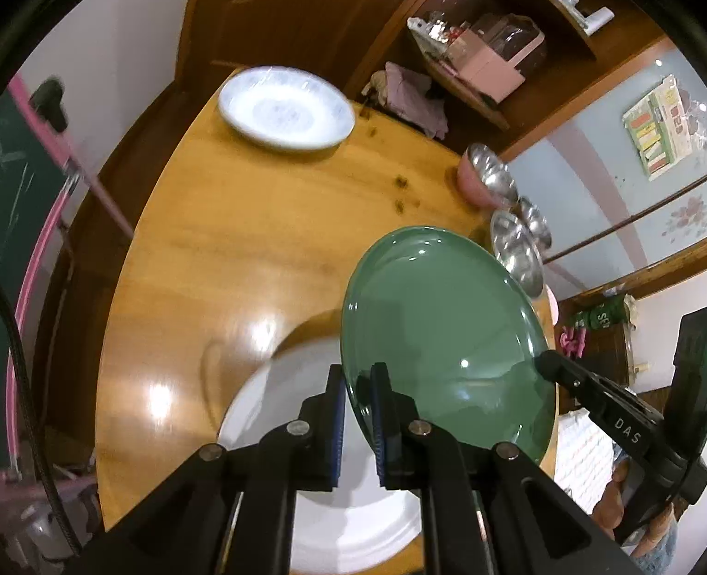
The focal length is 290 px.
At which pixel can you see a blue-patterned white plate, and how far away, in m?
(285,110), 0.320 m

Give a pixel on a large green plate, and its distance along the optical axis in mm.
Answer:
[438, 312], 173 mm

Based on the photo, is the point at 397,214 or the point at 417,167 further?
the point at 417,167

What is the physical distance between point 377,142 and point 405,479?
42.1 cm

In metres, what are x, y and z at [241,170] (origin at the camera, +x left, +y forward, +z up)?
(0.120, 0.272, 0.127)

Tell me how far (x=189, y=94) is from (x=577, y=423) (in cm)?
237.8

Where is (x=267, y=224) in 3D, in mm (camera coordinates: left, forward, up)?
(83, 265, 62)

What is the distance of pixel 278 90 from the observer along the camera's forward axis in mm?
324

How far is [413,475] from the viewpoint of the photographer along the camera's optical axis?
6.3 cm

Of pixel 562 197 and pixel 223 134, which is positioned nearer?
pixel 223 134

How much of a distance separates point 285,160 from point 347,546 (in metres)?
0.40

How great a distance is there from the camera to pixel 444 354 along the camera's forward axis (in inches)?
6.46

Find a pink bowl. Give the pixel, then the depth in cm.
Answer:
[489,173], 43.0 cm

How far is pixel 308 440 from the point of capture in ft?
0.24

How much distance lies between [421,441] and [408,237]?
0.13 meters

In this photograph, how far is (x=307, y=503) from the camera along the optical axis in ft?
0.62

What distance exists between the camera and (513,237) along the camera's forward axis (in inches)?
16.27

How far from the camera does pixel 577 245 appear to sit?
108.3cm

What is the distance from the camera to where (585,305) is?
2006 mm

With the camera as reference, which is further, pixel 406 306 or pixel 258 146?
pixel 258 146

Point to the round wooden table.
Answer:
(216, 242)
